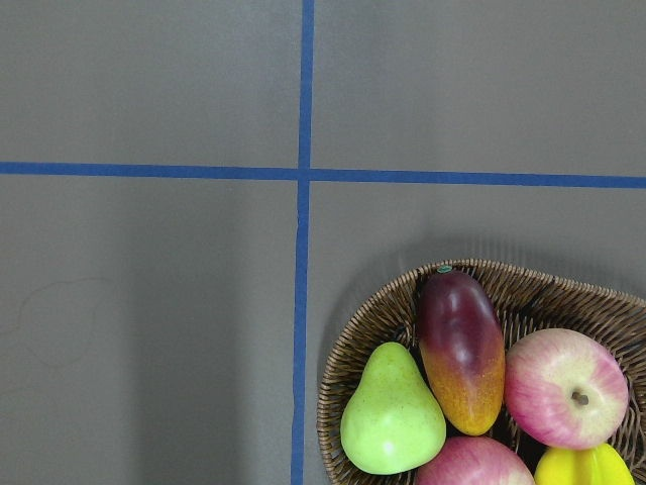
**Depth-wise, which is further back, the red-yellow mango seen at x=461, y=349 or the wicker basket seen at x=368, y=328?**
Looks like the wicker basket.

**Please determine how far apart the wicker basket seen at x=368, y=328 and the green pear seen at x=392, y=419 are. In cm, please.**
About 7.1 cm, straight-line.

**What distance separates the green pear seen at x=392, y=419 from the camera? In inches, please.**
Estimated at 12.5 in.

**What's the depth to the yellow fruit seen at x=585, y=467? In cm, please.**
Somewhere near 31.6 cm.

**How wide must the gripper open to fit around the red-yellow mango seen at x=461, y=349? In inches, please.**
roughly 2.2 in

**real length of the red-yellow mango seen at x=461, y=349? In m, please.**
I'd guess 0.117 m.

